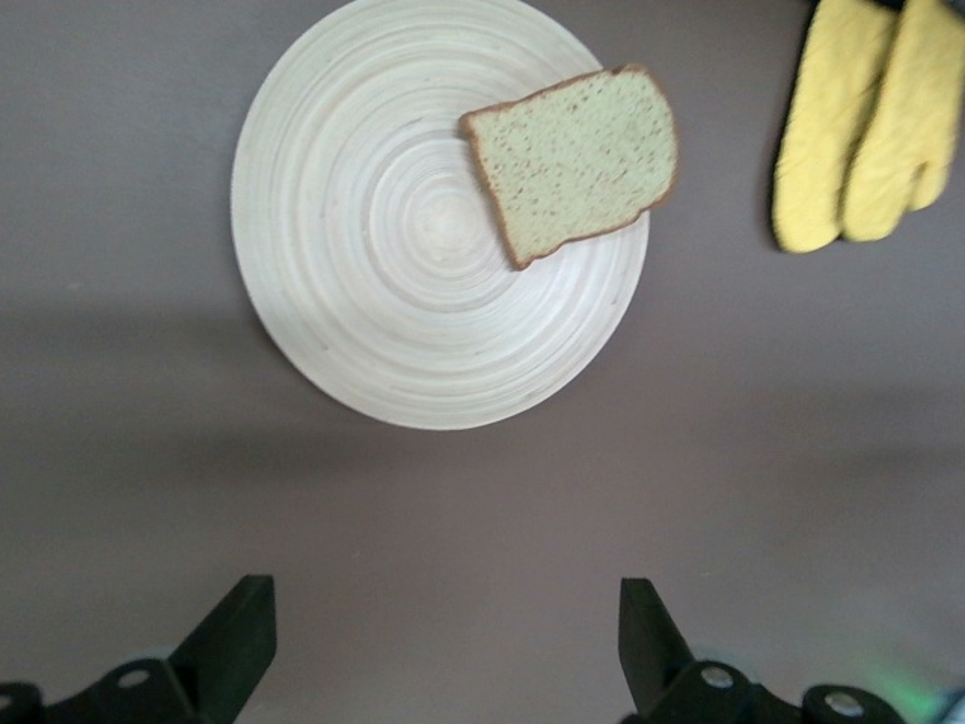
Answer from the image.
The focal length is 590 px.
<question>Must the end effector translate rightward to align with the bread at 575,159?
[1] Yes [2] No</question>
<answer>1</answer>
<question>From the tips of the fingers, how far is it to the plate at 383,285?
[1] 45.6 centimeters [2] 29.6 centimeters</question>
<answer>2</answer>
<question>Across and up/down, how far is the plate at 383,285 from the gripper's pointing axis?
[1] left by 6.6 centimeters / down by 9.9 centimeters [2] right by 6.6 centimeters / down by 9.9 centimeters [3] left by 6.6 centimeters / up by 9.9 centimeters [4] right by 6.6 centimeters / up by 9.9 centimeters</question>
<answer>3</answer>
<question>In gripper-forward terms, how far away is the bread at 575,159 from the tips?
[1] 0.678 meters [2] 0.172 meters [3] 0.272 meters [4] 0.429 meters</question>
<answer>3</answer>
